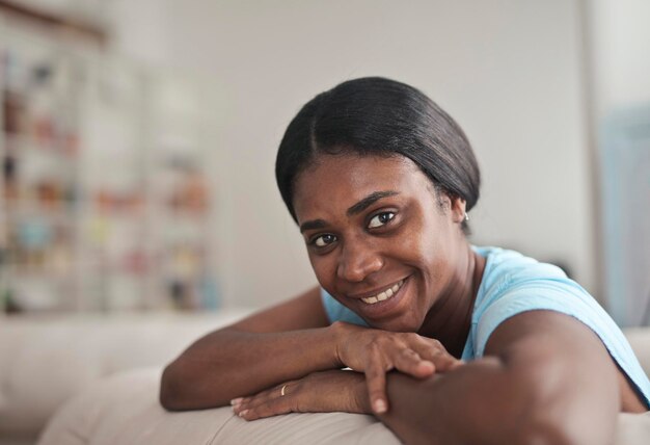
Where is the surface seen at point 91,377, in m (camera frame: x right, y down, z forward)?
(-0.63, 0.42, 1.97)

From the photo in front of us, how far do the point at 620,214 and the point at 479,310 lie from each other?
112 inches

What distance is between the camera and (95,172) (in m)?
5.44

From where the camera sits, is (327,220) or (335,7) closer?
(327,220)

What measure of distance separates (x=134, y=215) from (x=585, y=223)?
3.37 m

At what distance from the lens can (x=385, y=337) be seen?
1018 mm

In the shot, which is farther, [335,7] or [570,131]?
[335,7]

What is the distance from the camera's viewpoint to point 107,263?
5.53 meters

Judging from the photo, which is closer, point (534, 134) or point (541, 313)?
point (541, 313)

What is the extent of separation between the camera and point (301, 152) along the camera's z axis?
1.20 m

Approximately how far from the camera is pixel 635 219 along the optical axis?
141 inches

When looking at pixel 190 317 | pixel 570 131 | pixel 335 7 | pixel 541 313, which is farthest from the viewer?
pixel 335 7

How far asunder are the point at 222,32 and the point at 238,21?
0.18 m

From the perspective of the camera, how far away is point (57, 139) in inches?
205

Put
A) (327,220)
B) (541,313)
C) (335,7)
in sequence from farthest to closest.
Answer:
(335,7), (327,220), (541,313)

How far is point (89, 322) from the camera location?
2.30 metres

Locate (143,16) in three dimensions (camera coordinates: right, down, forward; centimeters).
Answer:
(-160, -182, 649)

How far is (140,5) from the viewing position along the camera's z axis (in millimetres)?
6449

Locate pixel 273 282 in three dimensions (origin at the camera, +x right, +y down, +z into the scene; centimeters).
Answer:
(-46, 53, 652)

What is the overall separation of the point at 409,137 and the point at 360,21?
16.3 ft

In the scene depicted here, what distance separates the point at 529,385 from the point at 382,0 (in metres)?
5.11

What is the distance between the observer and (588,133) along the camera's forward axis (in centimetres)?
406

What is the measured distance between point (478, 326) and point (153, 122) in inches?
208
